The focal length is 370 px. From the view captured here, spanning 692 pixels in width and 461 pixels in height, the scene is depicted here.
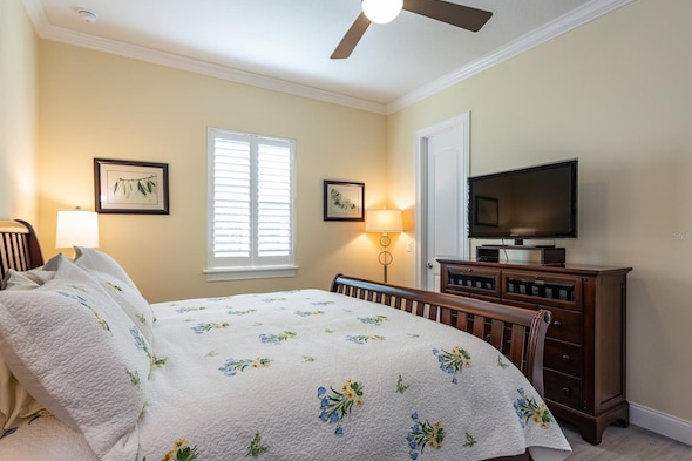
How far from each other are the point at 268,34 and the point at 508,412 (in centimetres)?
303

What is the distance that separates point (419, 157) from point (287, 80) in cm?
166

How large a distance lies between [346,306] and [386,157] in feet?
9.44

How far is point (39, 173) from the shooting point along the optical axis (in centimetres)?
286

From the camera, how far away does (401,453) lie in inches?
46.3

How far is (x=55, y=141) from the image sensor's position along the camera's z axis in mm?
2926

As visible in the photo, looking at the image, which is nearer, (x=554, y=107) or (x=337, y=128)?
(x=554, y=107)

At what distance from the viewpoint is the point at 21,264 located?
1.84 metres

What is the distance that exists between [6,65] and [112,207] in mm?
1291

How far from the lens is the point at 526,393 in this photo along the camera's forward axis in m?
1.46

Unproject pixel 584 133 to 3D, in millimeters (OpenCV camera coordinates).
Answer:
(1741, -710, 2725)

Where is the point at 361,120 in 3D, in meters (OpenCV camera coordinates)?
(0.19, -1.34, 4.51)

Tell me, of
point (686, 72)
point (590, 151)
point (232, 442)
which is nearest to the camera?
point (232, 442)

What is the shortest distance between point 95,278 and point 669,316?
3109 mm

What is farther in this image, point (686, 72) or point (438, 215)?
point (438, 215)

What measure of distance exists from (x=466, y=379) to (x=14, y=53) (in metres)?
3.10

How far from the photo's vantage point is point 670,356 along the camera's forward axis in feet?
7.43

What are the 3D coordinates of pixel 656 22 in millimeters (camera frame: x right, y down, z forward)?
(1954, -1307, 2370)

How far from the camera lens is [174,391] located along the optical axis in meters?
1.07

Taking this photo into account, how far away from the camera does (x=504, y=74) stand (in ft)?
10.8

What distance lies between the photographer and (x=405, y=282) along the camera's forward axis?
4.41m

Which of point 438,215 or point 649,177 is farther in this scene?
point 438,215

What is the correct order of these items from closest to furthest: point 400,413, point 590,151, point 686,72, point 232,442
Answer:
point 232,442
point 400,413
point 686,72
point 590,151
